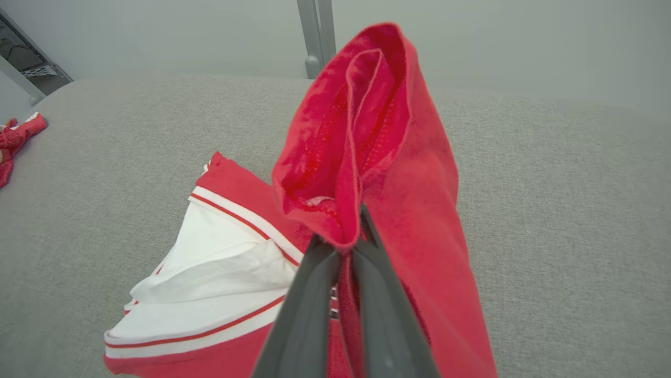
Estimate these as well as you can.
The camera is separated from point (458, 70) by 61.0 centimetres.
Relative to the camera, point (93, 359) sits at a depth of 21.5 centimetres.
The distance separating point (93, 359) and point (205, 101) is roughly 33.1 centimetres.
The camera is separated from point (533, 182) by 26.1 centimetres.
